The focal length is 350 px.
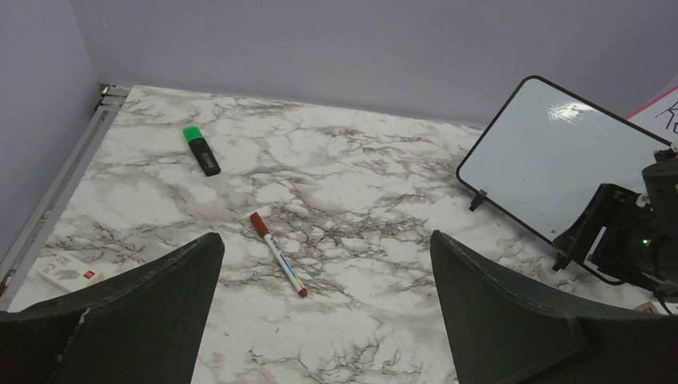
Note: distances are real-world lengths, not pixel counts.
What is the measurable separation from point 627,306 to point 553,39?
1.644 feet

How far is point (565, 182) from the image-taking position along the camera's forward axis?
538 millimetres

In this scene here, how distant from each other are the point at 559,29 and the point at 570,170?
1.033 feet

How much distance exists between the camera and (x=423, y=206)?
0.58 meters

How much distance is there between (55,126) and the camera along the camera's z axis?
51.0 cm

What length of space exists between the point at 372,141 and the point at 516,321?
0.61 metres

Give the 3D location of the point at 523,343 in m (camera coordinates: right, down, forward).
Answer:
(0.040, 0.032, 0.075)

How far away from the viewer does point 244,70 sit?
0.66m

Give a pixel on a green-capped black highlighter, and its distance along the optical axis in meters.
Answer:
(201, 150), 0.536 meters

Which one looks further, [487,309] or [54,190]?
[54,190]

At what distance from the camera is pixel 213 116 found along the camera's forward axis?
0.62m

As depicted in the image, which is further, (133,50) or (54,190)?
(133,50)

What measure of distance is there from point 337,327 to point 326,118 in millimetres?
417

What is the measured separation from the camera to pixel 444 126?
76.4 cm

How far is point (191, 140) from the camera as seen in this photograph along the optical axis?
54.9 cm

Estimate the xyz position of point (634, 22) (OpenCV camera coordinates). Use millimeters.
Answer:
(569, -337, 668)

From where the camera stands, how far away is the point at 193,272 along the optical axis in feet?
0.39

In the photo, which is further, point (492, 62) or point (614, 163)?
point (492, 62)

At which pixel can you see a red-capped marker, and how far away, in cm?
(279, 254), 45.0 cm
